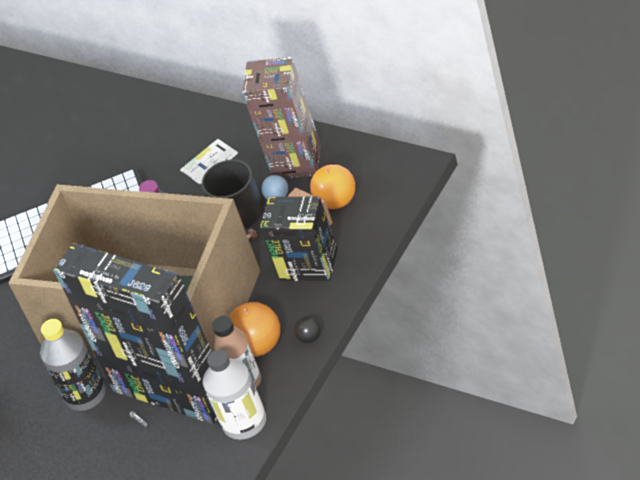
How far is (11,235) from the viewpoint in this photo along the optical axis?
134.55 inches

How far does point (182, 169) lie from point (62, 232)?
283 millimetres

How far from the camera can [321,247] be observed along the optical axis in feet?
10.420

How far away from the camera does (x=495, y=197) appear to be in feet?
11.912

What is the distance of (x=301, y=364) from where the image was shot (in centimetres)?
312.5

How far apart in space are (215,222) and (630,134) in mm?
1621

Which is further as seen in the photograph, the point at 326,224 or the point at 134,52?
the point at 134,52

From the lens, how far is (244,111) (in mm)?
3511

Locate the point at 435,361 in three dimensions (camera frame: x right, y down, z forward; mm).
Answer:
(231, 243, 4161)

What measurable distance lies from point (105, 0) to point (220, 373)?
1.032 meters

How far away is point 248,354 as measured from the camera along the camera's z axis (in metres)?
3.068

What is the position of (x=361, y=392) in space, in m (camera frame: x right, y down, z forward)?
(0.085, 0.312, 4.256)

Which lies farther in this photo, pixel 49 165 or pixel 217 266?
pixel 49 165

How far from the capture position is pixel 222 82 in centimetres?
377.4

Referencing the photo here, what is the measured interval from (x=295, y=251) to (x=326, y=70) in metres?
0.516

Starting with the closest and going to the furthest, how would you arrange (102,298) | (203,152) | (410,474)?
1. (102,298)
2. (203,152)
3. (410,474)

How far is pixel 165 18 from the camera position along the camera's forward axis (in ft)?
12.163
